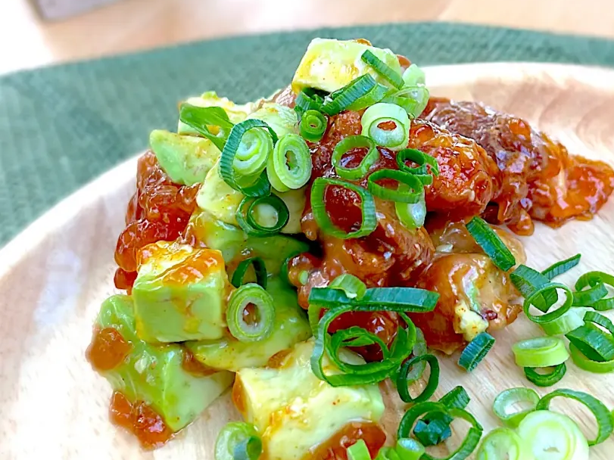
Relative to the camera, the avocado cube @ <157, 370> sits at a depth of 26.4 centimeters.
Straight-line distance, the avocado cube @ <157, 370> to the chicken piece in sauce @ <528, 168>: 9.3 centimeters.
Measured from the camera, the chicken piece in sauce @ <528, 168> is 29.5 centimeters away.
